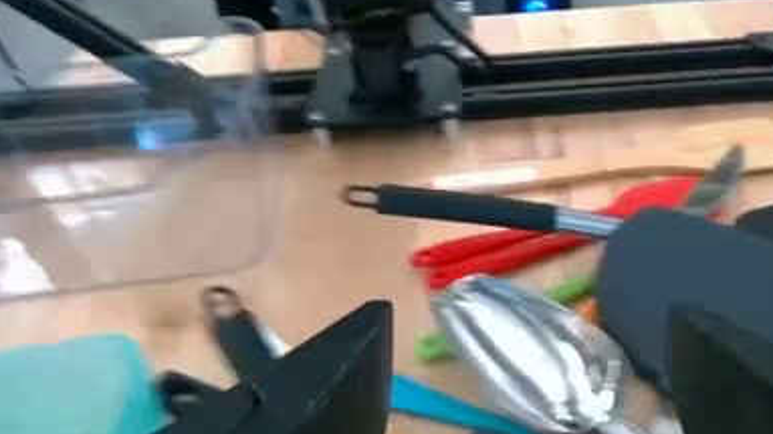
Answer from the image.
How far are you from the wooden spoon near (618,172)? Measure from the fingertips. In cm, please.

39.9cm

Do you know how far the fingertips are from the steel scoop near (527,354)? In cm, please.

23.6cm

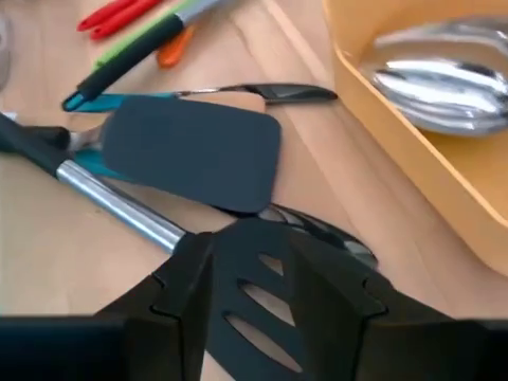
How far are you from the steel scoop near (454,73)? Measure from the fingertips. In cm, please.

17.9cm

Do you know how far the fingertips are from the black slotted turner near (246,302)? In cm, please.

8.9cm

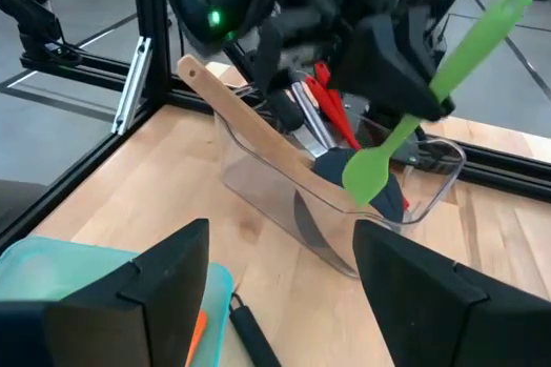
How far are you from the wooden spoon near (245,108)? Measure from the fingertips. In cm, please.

27.2cm

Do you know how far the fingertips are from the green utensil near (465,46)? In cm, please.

16.9cm

